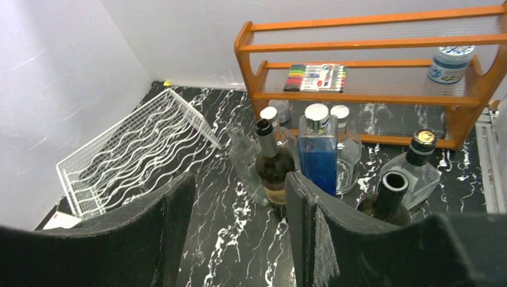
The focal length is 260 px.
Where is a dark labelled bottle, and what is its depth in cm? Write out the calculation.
Pixel: (275, 164)
Opposite edges: (256, 163), (294, 163)
Span in pixels = 294 - 256 = 38 px
Physical span: about 7.0 cm
Depth = focal length * physical span / span in pixels = 260 * 7.0 / 38 = 47.9 cm
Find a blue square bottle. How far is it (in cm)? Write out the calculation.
Pixel: (317, 137)
Opposite edges: (298, 149), (336, 149)
Span in pixels = 336 - 298 = 38 px
Physical span: about 5.7 cm
Depth = focal length * physical span / span in pixels = 260 * 5.7 / 38 = 39.0 cm
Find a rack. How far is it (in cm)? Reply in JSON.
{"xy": [467, 26], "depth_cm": 44.9}
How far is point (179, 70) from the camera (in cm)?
102.3
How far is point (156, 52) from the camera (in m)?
0.99
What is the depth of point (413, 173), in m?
0.38
